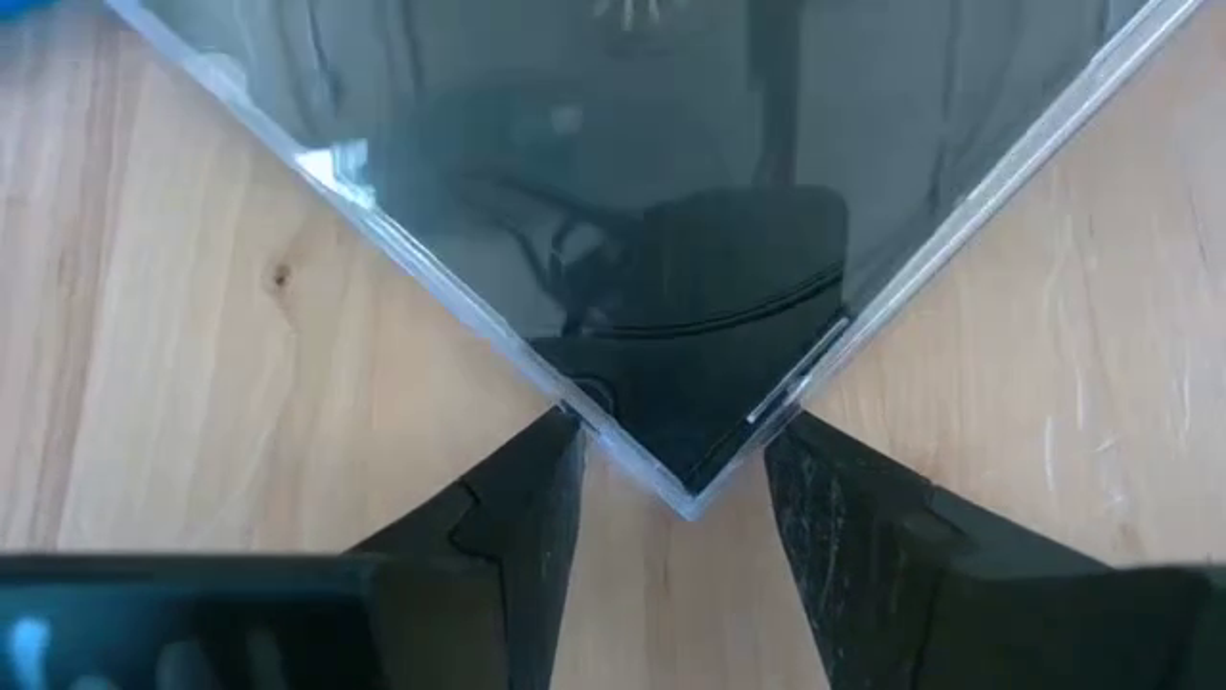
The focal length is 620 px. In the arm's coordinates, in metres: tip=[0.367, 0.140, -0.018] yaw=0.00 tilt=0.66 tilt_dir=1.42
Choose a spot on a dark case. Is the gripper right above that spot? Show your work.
Dark case: at (682, 485)
Where the gripper would land: (671, 449)
Gap right in the picture ~ 0.000 m
Gap up in the picture ~ -0.007 m
Picture right, in the arm's axes = (cos(yaw), sin(yaw)) = (cos(0.00), sin(0.00)) = (1.000, 0.000)
Picture up, in the arm's axes = (-sin(yaw), cos(yaw)) = (0.000, 1.000)
Move = gap right * picture right + gap up * picture up = 0.000 * (1.000, 0.000) + (-0.007) * (0.000, 1.000) = (0.000, -0.007) m
New position = tip + move = (0.367, 0.140) + (0.000, -0.007) = (0.367, 0.133) m
Length of the move = sqrt(0.000**2 + (-0.007)**2) = 0.007 m
Lined up (within 0.02 m)? 0.007 < 0.02, so yes
